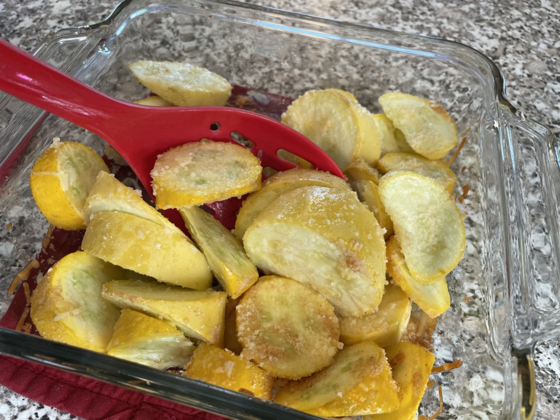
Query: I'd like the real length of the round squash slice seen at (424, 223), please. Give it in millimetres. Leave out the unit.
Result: 50
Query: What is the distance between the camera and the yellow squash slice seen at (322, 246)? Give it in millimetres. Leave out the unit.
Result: 266
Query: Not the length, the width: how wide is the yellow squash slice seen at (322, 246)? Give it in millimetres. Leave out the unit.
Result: 41
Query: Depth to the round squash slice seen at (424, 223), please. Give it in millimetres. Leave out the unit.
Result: 298
